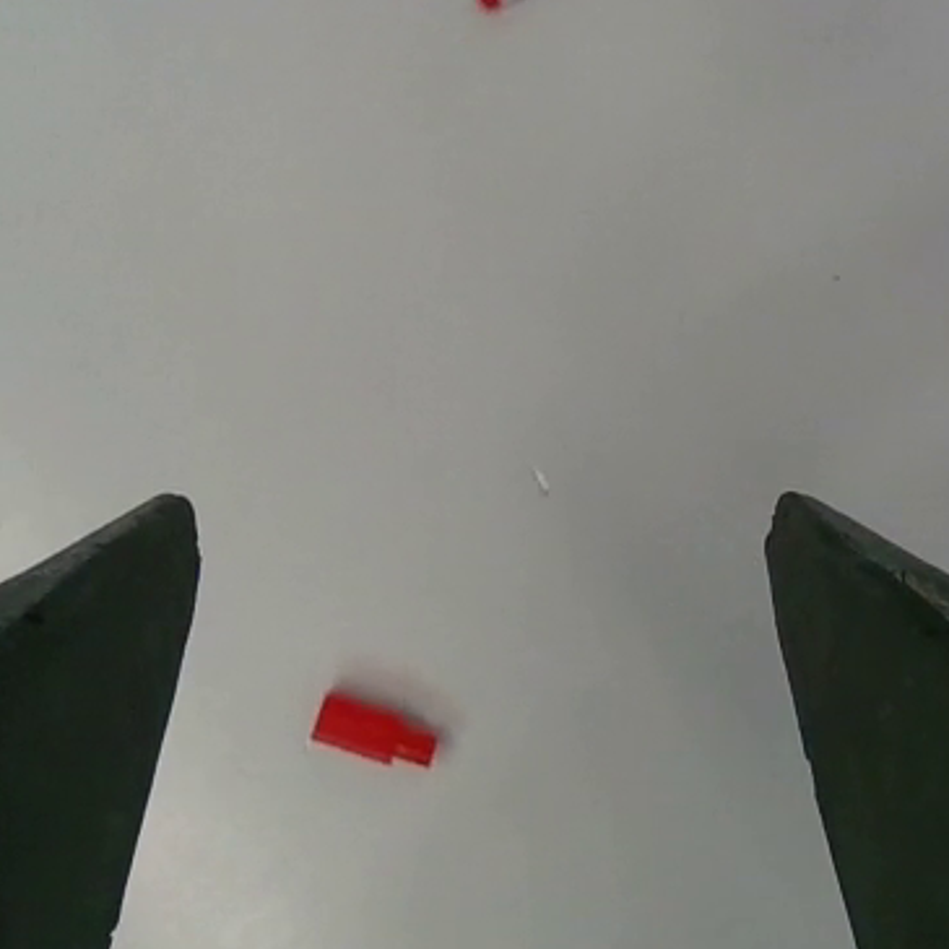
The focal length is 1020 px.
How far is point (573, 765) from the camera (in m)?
0.29
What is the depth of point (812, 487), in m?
0.31
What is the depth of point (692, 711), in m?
0.29
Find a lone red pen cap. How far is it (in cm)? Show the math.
Position in the image: (373, 729)
Opposite edges: (317, 713), (436, 751)
Size in pixels = sqrt((436 - 317)^2 + (751 - 713)^2) = 125 px
Physical size: about 3.4 cm
Depth = focal length * physical size / size in pixels = 1020 * 3.4 / 125 = 27.7 cm
